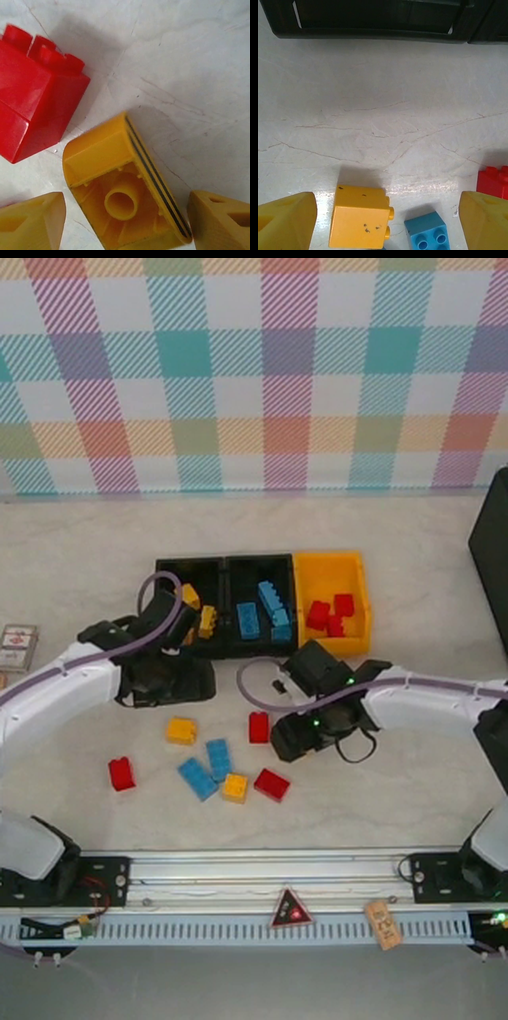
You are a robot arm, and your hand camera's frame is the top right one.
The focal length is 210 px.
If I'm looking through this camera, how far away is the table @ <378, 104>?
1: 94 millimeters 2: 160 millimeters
2
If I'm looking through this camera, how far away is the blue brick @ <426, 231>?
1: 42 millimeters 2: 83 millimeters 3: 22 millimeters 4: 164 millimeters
4
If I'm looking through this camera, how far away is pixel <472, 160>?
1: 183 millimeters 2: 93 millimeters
1
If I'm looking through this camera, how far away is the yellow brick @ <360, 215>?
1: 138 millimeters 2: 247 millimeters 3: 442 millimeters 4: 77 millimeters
1
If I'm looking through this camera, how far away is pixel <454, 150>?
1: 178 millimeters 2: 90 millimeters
1
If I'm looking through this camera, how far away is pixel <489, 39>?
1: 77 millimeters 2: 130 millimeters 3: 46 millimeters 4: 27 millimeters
2
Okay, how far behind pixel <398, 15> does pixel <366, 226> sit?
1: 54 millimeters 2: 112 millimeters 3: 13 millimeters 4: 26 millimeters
4
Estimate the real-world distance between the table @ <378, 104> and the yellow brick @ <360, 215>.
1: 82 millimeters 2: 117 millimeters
1
